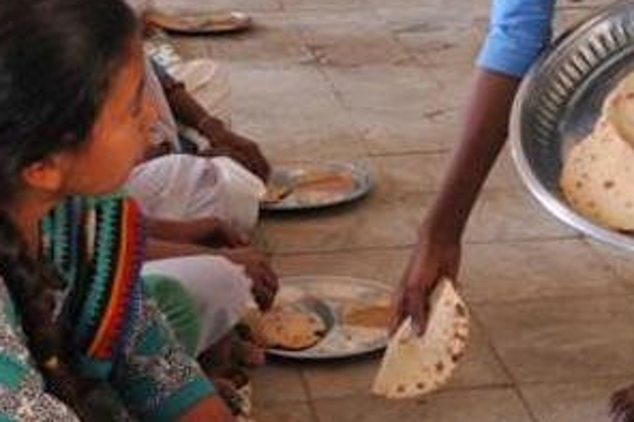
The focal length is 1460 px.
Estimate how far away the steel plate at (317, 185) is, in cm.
331.6
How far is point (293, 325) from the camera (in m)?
2.51
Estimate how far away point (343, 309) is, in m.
2.65
